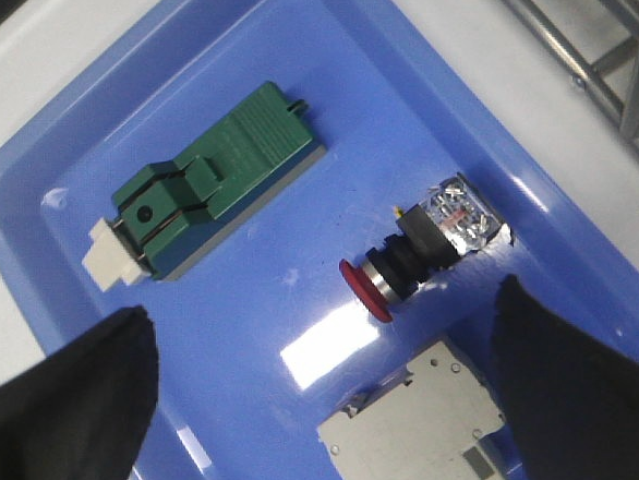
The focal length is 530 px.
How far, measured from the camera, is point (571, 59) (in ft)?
0.810

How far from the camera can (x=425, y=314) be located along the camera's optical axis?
0.911 feet

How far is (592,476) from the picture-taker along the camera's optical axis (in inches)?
3.11

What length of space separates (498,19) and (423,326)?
0.546ft

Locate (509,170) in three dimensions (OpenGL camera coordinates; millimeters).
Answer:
(87, 32, -244)

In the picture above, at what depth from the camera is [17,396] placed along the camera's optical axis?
7.4 cm

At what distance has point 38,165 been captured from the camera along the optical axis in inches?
12.73

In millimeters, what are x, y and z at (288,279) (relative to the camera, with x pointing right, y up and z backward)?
(-17, -22, -298)

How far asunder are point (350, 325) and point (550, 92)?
0.520 feet

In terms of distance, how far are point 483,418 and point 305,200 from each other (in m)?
0.140

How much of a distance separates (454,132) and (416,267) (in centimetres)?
6.9

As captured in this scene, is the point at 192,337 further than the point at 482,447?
Yes

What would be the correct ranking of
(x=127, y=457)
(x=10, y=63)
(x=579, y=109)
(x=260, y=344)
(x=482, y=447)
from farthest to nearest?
(x=10, y=63)
(x=260, y=344)
(x=579, y=109)
(x=482, y=447)
(x=127, y=457)

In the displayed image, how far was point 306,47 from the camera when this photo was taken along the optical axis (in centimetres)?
30.1

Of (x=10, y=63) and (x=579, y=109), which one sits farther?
(x=10, y=63)

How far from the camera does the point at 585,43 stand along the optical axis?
0.858 feet

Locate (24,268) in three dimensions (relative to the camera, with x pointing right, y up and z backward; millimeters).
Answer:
(-171, -17, -315)

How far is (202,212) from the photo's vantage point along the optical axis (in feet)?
0.902

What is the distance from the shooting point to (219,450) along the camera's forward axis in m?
0.304

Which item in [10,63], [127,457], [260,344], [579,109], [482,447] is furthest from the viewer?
[10,63]

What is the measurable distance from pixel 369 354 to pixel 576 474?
20.3 centimetres

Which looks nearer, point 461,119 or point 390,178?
point 461,119

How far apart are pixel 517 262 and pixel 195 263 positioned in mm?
176
